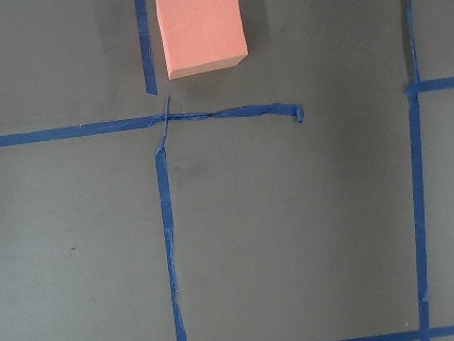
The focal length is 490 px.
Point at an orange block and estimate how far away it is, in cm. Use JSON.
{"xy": [198, 16], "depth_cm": 37.4}
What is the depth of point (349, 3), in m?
0.430
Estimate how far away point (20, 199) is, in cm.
45.3
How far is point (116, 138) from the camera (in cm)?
44.5
